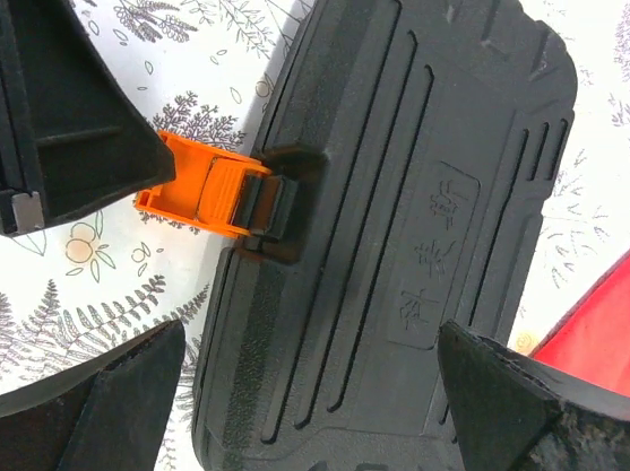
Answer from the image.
> What lateral offset separates the black tool case at <416, 123> from the gripper's fingertips (inches)? Reply in plain English.
The left-right offset of the black tool case at <416, 123> with respect to the end effector is 1.7 inches to the right.
> Give the along-axis distance from the fingertip plane to the black tool case at <416, 123>. In inches, please. Reply in plain English.
The along-axis distance from the fingertips to the black tool case at <416, 123> works out to 3.1 inches.
